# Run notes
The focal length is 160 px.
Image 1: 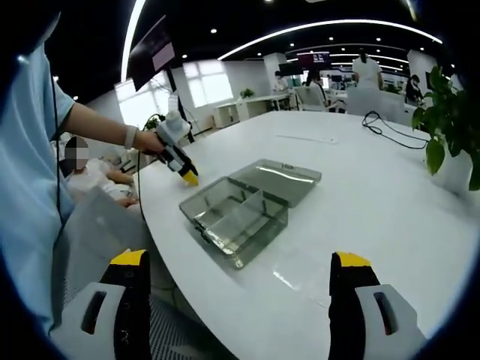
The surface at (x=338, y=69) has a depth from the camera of 149.7 inches.
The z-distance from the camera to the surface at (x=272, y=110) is 156.8 inches.
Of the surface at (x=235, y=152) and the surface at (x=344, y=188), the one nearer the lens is the surface at (x=344, y=188).
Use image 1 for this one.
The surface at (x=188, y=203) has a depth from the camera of 11.1 inches.
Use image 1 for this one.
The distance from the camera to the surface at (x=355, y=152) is 14.9 inches.
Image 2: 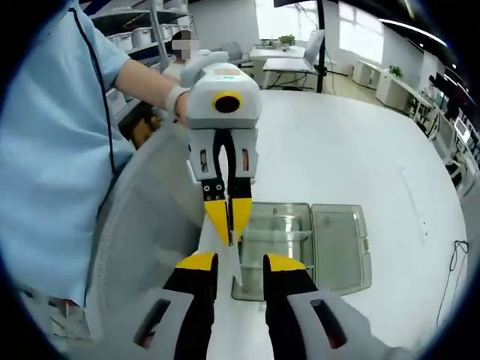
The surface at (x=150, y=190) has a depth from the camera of 10.3 inches.
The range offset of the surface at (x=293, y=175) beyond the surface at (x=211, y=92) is 9.0 inches.
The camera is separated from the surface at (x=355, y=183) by 12.1 inches.
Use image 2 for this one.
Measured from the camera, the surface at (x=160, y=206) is 11.0 inches away.
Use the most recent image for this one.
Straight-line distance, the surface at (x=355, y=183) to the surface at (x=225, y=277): 13.7 inches.
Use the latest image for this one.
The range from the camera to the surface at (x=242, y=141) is 6.7 inches.
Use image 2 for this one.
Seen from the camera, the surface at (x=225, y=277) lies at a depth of 9.2 inches.
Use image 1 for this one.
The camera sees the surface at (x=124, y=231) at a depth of 9.7 inches.
